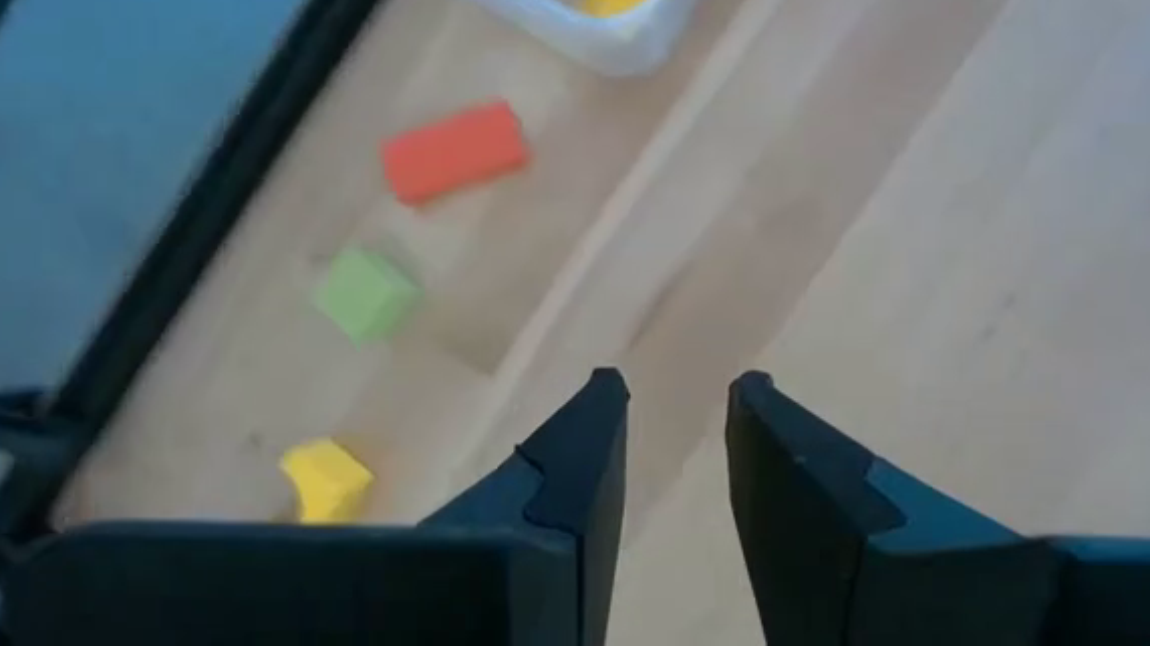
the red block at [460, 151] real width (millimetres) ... 32
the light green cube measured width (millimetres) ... 40
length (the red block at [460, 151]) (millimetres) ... 65
